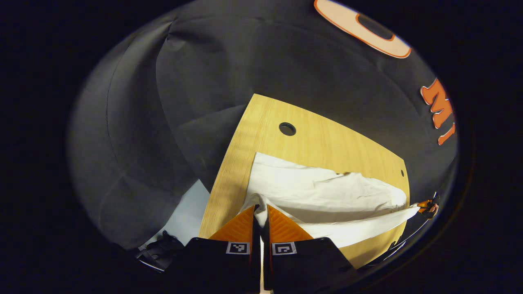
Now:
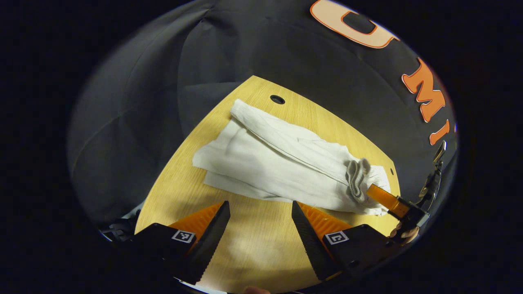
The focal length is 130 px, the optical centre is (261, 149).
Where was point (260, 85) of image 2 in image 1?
[265, 110]
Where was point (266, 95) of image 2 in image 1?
[274, 124]
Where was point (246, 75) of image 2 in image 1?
[246, 95]
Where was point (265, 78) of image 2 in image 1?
[268, 95]
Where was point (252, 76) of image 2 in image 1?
[254, 95]
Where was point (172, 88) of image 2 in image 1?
[165, 129]
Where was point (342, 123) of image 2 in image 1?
[355, 136]
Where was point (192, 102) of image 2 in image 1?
[192, 137]
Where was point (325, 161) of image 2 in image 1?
[340, 198]
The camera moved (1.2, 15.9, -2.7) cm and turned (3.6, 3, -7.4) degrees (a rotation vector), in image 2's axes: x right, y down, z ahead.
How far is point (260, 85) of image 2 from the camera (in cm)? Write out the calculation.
In image 1: (265, 110)
Lens distortion: too large to triangulate
Estimated depth ≈ 46.7 cm
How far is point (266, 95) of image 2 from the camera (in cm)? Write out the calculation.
In image 1: (274, 124)
Lens distortion: too large to triangulate
Estimated depth ≈ 43.5 cm
